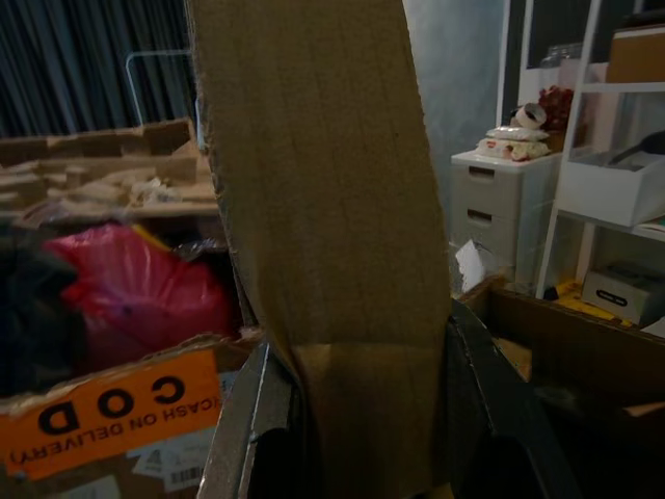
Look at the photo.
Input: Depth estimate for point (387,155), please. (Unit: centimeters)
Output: About 7.9 centimeters.
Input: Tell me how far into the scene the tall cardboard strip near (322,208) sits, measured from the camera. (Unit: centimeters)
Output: About 7.7 centimeters.
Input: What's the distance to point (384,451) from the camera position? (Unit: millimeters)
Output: About 81 millimeters.
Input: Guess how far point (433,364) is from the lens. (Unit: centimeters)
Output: About 8.1 centimeters.
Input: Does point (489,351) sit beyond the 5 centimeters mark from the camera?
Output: Yes.
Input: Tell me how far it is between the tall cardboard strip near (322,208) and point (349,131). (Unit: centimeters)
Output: About 1.5 centimeters.
